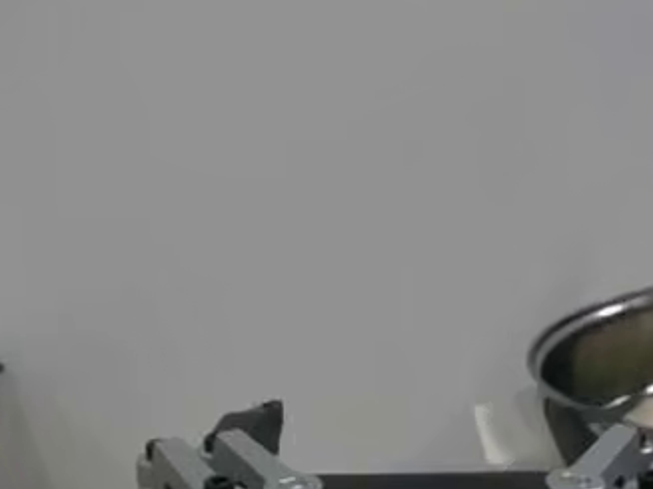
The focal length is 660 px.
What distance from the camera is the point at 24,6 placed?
0.646 metres

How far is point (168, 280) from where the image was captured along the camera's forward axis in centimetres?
67.3

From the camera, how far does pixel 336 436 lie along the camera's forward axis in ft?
2.245

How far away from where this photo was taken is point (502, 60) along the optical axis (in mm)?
635

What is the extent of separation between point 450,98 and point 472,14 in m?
0.083

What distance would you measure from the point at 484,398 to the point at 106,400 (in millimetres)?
390

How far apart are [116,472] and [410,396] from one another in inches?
12.45

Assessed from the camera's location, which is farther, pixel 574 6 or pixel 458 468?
pixel 458 468

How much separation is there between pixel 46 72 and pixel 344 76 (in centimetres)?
28.5

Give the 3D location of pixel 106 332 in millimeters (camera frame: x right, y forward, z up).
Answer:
(-220, 681, -89)

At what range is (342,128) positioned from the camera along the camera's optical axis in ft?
2.128

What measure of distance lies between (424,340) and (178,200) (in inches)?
11.18

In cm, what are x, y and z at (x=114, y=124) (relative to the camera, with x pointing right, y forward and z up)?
(-20.3, 65.7, 11.6)

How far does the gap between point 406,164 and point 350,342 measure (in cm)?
18.9

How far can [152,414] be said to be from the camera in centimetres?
68.9

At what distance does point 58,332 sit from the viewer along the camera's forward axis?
2.241ft

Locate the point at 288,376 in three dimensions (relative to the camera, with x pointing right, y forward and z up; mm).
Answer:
(-37, 679, -136)

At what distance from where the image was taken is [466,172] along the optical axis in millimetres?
649

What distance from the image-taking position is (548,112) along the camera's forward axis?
638mm
